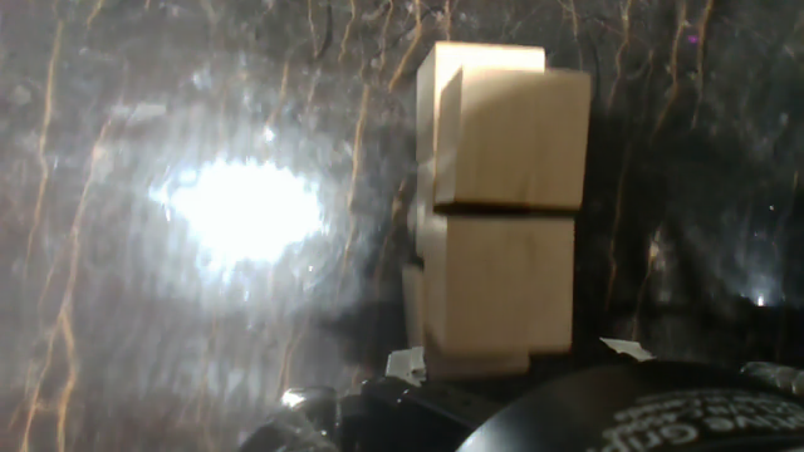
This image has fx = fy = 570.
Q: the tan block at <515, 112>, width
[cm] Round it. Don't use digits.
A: six centimetres
